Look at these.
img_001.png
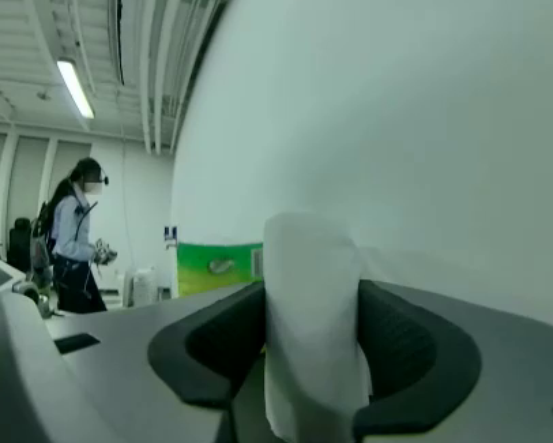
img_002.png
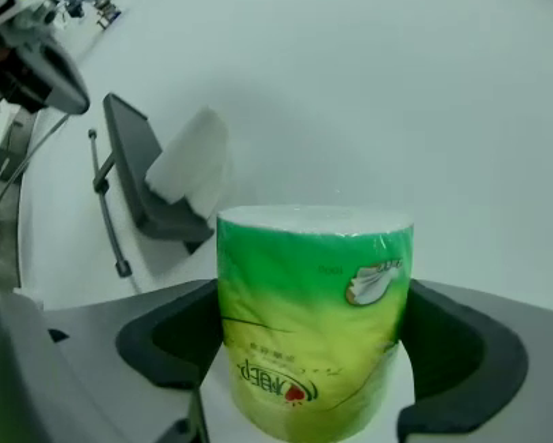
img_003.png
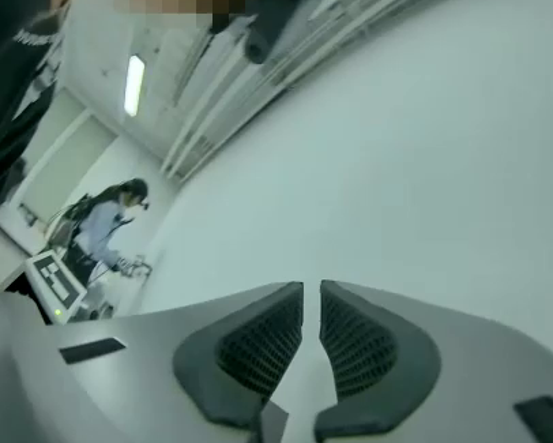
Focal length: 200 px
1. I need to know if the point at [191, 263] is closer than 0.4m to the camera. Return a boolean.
false
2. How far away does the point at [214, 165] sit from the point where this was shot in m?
Relative to the camera, the point at [214, 165] sits at a depth of 2.085m.
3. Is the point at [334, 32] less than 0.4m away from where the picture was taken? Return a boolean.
false
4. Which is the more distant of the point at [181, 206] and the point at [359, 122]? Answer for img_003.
When the point at [181, 206] and the point at [359, 122] are compared by camera distance, the farther is the point at [181, 206].
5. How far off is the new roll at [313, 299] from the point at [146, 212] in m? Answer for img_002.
The direct distance between the point at [146, 212] and the new roll at [313, 299] works out to 0.190m.
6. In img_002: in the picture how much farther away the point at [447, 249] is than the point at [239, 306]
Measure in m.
Taking the point at [239, 306] as the reference, the point at [447, 249] is farther away by 0.099m.
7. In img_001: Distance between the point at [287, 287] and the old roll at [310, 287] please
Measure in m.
The actual distance between the point at [287, 287] and the old roll at [310, 287] is close to 0.010m.
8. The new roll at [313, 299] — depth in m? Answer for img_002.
The new roll at [313, 299] appears at a camera distance of 0.058m.
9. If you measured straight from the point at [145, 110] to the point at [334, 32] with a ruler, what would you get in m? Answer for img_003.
The point at [334, 32] lies at a distance from the point at [145, 110] of about 3.370m.
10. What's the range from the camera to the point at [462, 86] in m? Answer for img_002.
The point at [462, 86] sits 0.166m from the camera.
